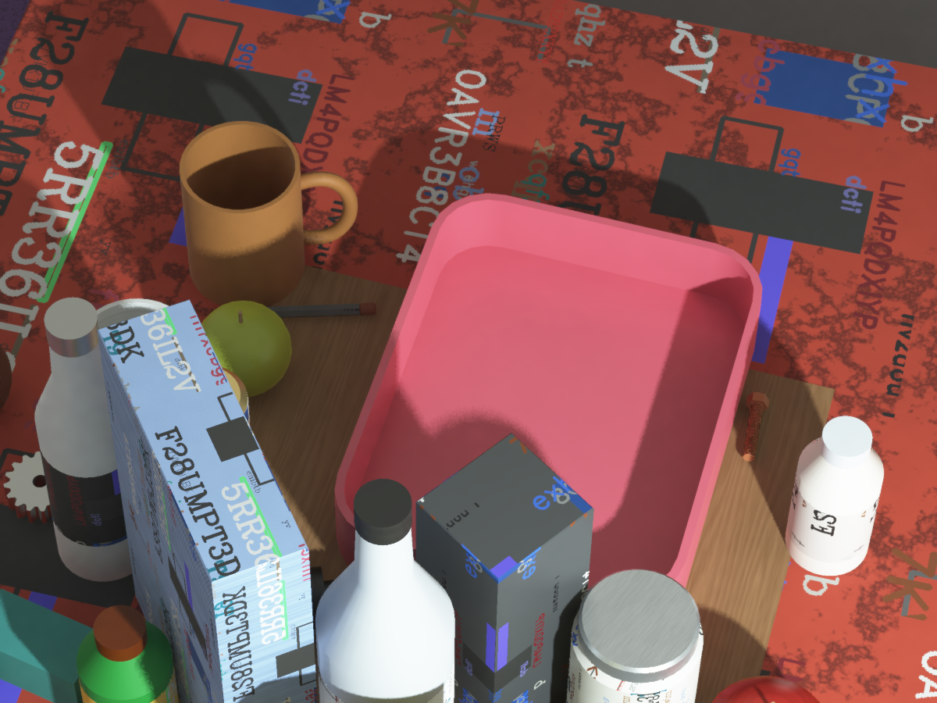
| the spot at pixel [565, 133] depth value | 2.09 meters |
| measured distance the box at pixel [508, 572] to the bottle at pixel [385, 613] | 0.08 meters |
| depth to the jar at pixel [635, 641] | 1.70 meters |
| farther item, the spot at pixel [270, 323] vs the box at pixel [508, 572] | the spot at pixel [270, 323] |
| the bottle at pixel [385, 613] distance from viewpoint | 1.59 meters |
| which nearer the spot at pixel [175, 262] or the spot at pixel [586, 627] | the spot at pixel [586, 627] |
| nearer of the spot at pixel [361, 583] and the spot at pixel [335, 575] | the spot at pixel [361, 583] |
